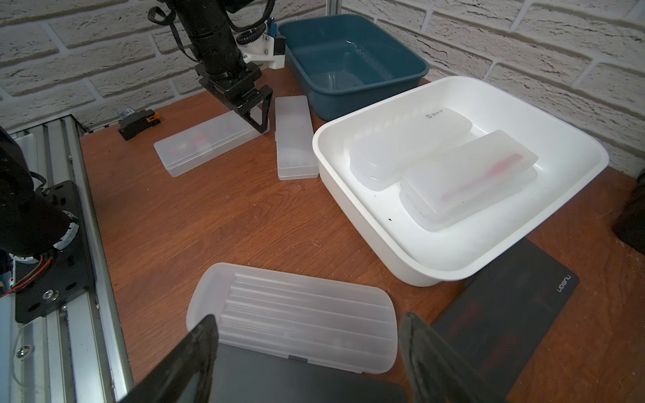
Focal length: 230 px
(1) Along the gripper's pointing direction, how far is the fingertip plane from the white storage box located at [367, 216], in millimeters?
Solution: About 148 millimeters
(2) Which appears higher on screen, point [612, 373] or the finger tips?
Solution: The finger tips
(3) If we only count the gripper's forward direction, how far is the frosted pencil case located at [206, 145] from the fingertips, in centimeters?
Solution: About 32.6 centimeters
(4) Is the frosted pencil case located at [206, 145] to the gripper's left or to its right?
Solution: Left
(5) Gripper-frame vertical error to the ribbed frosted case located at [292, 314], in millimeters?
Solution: Down by 120 millimeters
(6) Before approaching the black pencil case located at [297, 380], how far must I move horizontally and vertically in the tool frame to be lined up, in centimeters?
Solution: Left by 1.3 centimeters / down by 13.3 centimeters
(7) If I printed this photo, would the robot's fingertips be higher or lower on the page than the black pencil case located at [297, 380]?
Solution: Higher
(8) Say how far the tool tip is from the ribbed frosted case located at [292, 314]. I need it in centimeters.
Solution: About 15.7 centimeters
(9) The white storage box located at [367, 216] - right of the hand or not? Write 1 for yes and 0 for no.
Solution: 1
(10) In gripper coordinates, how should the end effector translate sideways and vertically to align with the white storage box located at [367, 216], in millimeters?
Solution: Right by 59 millimeters / down by 38 millimeters
